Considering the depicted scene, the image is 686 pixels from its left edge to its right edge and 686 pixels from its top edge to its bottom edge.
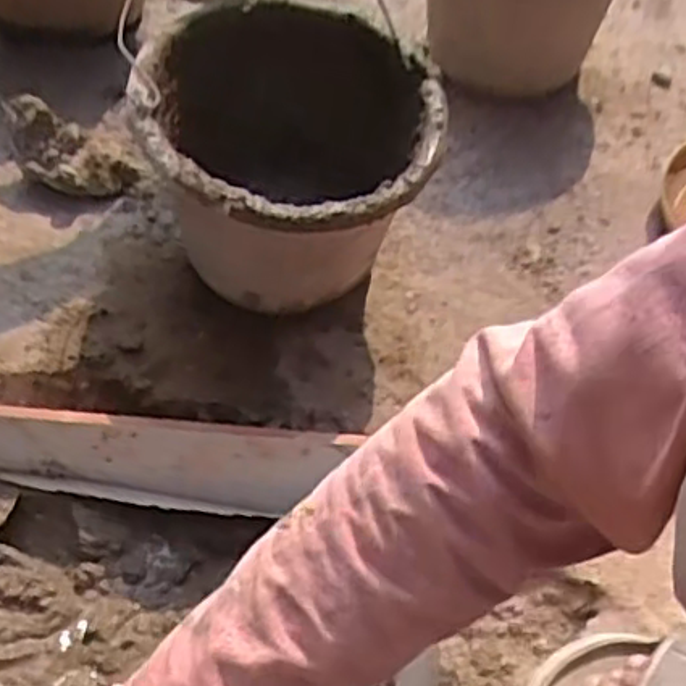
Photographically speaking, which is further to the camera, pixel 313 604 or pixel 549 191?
pixel 549 191

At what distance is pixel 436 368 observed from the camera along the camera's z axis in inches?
28.04

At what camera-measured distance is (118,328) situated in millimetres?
720

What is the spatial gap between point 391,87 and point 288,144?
11.3cm

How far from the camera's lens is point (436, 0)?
3.066 ft

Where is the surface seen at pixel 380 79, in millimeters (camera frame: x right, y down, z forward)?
(27, -197, 713)

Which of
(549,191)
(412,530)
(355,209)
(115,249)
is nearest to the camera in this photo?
(412,530)

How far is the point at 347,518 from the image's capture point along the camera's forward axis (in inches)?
14.63

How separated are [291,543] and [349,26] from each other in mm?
475

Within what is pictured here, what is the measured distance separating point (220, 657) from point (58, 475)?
1.160ft

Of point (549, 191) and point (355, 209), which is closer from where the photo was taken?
point (355, 209)

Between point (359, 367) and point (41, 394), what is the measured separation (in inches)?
9.77

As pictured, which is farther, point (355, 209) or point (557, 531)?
point (355, 209)

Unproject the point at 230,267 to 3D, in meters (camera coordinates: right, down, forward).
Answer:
(-0.082, -0.054, 0.666)

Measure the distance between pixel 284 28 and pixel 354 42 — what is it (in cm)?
5.8

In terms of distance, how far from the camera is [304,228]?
60.0 centimetres

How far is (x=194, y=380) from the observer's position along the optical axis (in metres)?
0.692

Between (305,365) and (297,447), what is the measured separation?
0.082 m

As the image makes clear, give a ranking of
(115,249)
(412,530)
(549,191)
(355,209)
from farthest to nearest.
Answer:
(549,191) > (115,249) > (355,209) > (412,530)

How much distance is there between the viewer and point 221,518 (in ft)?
2.192

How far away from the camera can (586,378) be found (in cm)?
31.8

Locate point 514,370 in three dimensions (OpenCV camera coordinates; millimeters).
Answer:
(64, 11, 348)

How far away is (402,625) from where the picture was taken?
1.239ft
